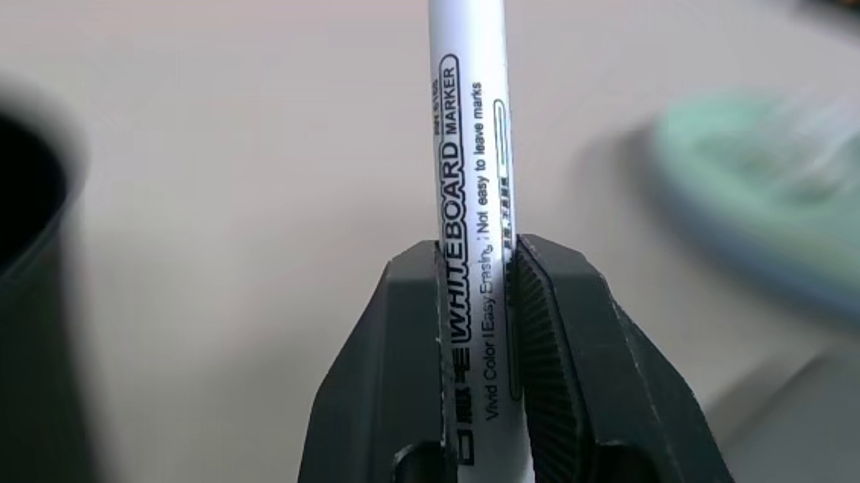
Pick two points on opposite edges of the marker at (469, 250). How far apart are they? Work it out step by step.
Actual size ≈ 1.1 cm
Edge pixels: (443, 252), (514, 248)
Size in the image = √((514 - 443)² + (252 - 248)²) = 71 px
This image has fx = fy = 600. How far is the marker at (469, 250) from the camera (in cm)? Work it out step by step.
Distance = focal length × actual size / size in the image = 600 × 1.1 / 71 = 9.3 cm
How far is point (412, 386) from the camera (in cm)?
6.3
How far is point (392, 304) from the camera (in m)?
0.07
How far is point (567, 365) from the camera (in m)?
0.07
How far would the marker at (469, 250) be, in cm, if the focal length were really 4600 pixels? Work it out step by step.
Distance = focal length × actual size / size in the image = 4600 × 1.1 / 71 = 71.3 cm
